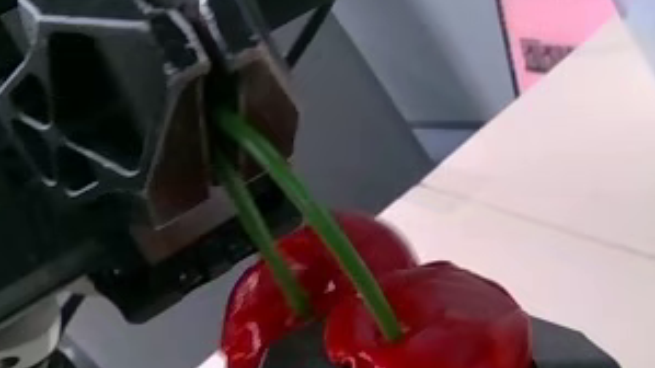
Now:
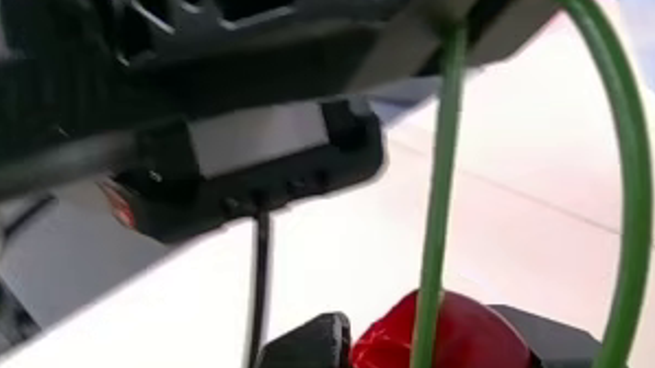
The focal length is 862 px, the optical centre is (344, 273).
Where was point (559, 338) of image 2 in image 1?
on the gripper
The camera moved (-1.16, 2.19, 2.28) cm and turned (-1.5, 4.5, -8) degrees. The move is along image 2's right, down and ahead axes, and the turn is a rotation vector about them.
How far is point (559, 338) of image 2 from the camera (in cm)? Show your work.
In image 1: it moves with the camera, so can't triangulate
Depth by eye ≈ 7.7 cm
